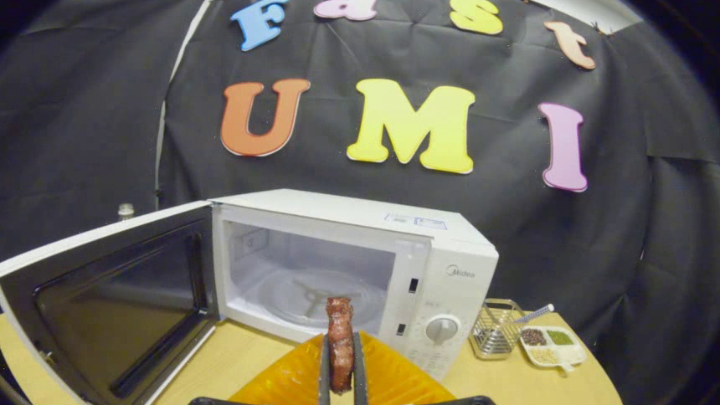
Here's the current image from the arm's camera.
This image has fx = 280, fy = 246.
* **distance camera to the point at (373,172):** 0.748 m
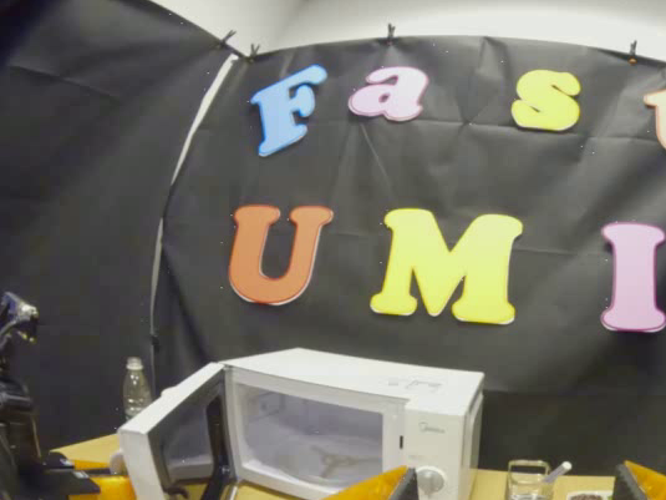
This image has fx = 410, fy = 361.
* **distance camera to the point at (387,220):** 1.035 m
